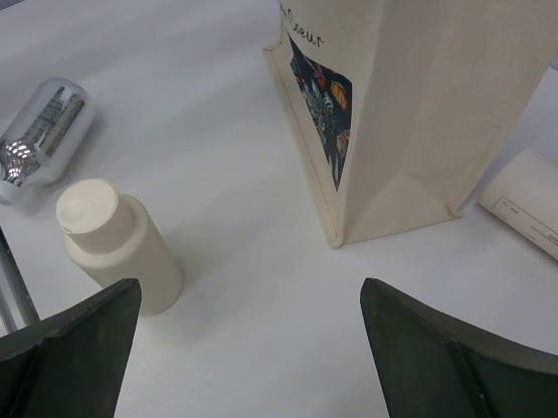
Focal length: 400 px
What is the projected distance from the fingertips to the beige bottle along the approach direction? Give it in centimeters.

Approximately 10.4 cm

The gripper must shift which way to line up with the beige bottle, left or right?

Left

